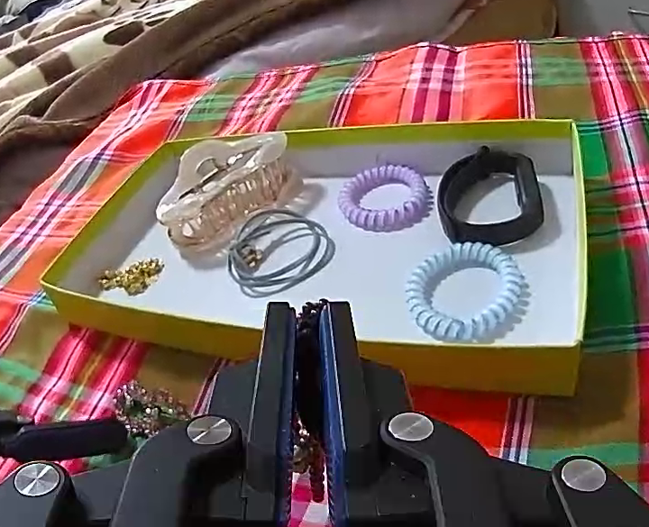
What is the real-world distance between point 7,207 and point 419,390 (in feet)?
1.782

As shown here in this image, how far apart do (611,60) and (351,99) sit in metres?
0.204

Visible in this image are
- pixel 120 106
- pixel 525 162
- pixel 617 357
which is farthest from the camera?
pixel 120 106

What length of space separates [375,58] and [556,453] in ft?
1.222

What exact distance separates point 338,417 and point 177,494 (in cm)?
2.7

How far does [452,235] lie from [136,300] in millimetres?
177

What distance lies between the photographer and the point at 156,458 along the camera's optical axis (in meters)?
0.071

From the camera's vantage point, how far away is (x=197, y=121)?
1.514 ft

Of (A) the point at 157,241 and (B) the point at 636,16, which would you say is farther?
(B) the point at 636,16

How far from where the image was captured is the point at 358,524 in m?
0.068

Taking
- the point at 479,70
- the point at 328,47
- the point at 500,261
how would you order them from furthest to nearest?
the point at 328,47 → the point at 479,70 → the point at 500,261

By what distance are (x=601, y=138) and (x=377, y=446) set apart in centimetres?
29.7

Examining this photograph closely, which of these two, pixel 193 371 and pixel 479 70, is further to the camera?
pixel 479 70

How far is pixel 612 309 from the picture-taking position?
21.9cm

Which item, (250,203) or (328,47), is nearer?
(250,203)

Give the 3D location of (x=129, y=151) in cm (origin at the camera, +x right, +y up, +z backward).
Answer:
(-17.0, 9.4, -45.4)

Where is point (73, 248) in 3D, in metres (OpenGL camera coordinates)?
(-0.152, 0.006, -0.313)

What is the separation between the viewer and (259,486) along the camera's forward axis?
0.072 metres

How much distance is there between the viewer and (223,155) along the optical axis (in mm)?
334

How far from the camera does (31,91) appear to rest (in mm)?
849

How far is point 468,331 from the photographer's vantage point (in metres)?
0.225

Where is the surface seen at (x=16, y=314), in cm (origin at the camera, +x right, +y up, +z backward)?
(-20.0, -4.0, -32.4)

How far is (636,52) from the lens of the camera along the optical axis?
1.169 feet
